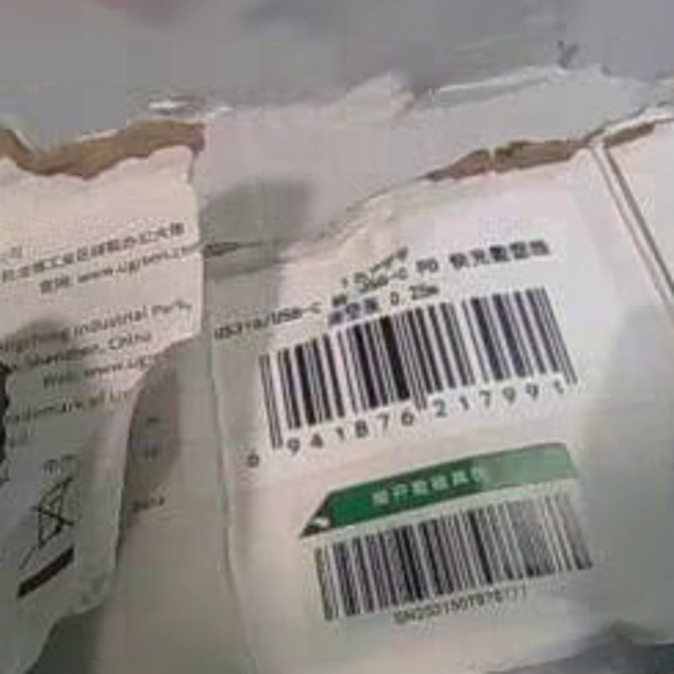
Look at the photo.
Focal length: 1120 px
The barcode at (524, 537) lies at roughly 0.10 meters from the camera.
